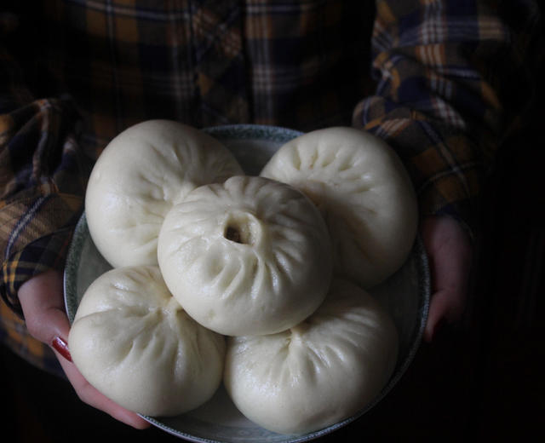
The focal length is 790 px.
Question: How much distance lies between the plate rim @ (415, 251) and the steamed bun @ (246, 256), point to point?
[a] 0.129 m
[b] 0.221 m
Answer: a

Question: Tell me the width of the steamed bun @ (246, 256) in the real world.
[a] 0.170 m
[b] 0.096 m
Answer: b

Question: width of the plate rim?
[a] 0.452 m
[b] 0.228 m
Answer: b

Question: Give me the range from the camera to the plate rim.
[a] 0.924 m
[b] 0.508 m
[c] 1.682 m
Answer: b

